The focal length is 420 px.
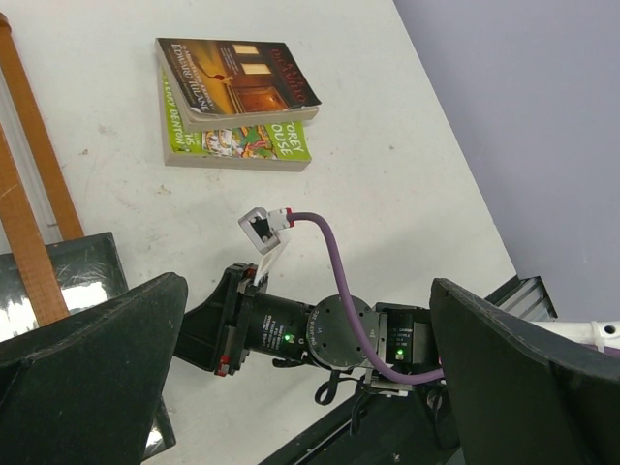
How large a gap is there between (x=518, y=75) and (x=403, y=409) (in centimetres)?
61.2

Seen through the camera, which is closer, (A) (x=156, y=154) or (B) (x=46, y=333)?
(B) (x=46, y=333)

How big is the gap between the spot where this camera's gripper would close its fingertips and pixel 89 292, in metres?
0.323

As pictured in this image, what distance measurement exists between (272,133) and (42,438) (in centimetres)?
54.9

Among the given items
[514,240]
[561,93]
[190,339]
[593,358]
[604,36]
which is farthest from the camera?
[514,240]

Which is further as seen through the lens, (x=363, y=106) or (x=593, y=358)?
(x=363, y=106)

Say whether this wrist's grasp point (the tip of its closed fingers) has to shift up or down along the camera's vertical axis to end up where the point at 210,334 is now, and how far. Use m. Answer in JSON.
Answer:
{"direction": "down", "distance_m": 0.078}

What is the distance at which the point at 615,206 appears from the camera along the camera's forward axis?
69.1 centimetres

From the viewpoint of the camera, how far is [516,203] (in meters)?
0.832

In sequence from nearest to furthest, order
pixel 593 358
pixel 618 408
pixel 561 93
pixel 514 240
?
pixel 618 408, pixel 593 358, pixel 561 93, pixel 514 240

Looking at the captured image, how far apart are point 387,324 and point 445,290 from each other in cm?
22.7

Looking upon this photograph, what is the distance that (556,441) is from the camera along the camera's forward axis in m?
0.067

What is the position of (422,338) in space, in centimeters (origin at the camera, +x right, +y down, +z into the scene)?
(9.5, 8.9, 34.7)

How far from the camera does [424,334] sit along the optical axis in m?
0.349

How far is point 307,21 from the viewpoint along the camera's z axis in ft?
2.352

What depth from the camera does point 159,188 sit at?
524 mm

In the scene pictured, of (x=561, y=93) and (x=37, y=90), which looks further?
(x=561, y=93)

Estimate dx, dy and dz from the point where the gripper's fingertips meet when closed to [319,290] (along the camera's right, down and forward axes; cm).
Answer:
(1.5, 6.3, 44.8)

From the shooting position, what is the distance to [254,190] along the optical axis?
58.7 cm

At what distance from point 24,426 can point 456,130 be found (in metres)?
0.925

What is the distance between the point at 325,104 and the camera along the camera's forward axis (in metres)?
0.690

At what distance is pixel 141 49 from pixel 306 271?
0.369m

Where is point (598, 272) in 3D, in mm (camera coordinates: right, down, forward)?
(529, 74, 747)

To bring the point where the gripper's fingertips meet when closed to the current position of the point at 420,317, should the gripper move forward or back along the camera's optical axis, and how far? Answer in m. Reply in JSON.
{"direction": "forward", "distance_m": 0.208}

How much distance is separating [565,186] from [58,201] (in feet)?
2.595

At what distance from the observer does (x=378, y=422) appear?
0.587 m

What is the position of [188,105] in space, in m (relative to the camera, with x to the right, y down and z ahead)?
(-0.145, -0.153, 0.507)
